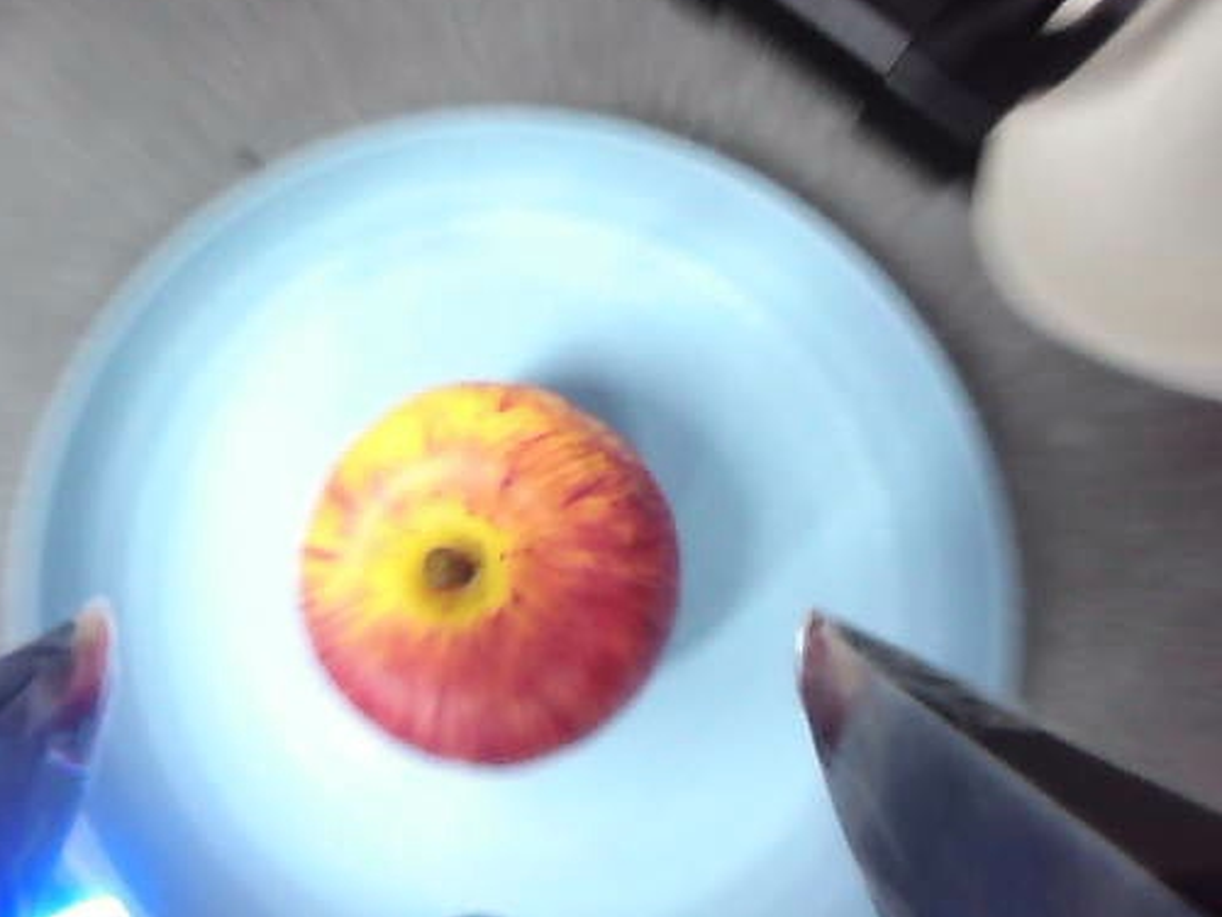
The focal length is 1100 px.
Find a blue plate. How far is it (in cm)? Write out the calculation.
Position in the image: (596, 259)
Edges: (15, 563), (1011, 563)
Apparent size = 1011 - 15 = 996 px
True size ≈ 20.1 cm
Distance from the camera = focal length × true size / apparent size = 1100 × 20.1 / 996 = 22.2 cm
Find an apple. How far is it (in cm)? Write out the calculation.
Position in the image: (493, 554)
Edges: (356, 705), (622, 439)
Apparent size = √((622 - 356)² + (705 - 439)²) = 376 px
True size ≈ 6.2 cm
Distance from the camera = focal length × true size / apparent size = 1100 × 6.2 / 376 = 18.1 cm
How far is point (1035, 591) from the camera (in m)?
0.23
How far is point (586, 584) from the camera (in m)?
0.17
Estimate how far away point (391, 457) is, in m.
0.18
